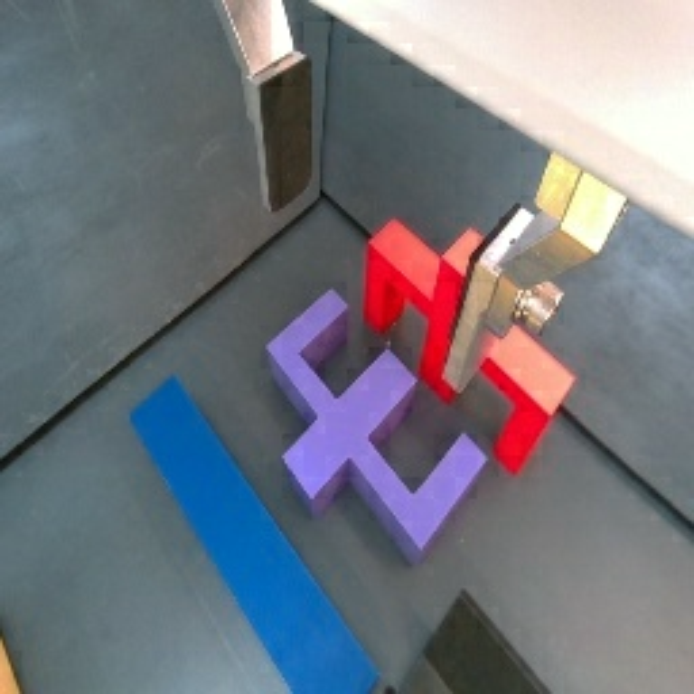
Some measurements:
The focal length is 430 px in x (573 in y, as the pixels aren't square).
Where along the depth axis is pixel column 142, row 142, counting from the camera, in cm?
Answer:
Depth: 34.2cm.
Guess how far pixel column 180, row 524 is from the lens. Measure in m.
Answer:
Looks like 0.291m.
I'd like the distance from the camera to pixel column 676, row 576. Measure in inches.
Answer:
I'd estimate 10.8in.
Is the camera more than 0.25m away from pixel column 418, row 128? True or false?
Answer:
True
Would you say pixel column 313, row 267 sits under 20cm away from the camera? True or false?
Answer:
False
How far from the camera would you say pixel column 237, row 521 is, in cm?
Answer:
It's about 25.5cm away.
